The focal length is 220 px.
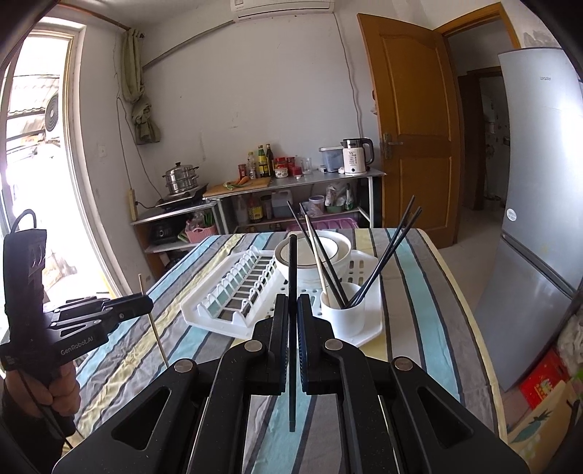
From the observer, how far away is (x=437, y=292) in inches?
14.59

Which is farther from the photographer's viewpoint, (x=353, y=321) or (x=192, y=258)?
(x=192, y=258)

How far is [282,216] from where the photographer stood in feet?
5.78

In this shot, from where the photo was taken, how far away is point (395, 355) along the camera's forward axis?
277mm

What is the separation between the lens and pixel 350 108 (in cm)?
152.6

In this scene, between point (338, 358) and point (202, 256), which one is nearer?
point (338, 358)

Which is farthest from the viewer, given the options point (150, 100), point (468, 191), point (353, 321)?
point (468, 191)

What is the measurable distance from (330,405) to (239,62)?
2066 millimetres

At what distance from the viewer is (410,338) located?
0.30 meters

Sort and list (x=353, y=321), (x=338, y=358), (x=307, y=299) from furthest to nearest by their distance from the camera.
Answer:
(x=353, y=321)
(x=307, y=299)
(x=338, y=358)

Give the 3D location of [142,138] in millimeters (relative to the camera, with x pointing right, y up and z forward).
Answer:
(-1249, 901, 1448)

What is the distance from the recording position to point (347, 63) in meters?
1.34

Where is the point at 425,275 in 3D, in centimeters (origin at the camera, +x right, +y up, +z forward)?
(29.5, -6.7, 42.2)

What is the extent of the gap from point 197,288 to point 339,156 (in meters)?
1.37

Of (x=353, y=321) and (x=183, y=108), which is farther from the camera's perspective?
(x=183, y=108)

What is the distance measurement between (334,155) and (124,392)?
1.66 m

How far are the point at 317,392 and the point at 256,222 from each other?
173.8 centimetres

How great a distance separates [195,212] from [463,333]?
1.57 metres

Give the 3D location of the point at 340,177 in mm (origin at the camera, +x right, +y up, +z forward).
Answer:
(327, 429, 1360)

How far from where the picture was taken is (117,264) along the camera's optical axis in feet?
4.03

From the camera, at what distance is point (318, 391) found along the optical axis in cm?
6.6

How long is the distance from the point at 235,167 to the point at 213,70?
0.91 meters

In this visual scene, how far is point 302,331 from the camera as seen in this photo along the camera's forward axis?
0.295 ft
